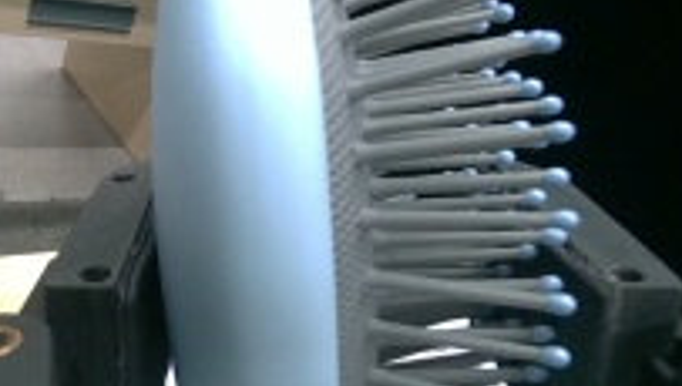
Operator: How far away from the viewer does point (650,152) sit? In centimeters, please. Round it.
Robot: It's about 123 centimeters away.
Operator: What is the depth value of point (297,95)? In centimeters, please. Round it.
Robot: It's about 7 centimeters away.
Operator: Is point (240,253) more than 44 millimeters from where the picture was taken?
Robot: yep
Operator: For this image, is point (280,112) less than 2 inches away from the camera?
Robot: nope
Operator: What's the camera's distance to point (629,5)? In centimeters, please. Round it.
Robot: It's 125 centimeters away.
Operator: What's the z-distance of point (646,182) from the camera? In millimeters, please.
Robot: The depth is 1239 millimeters.
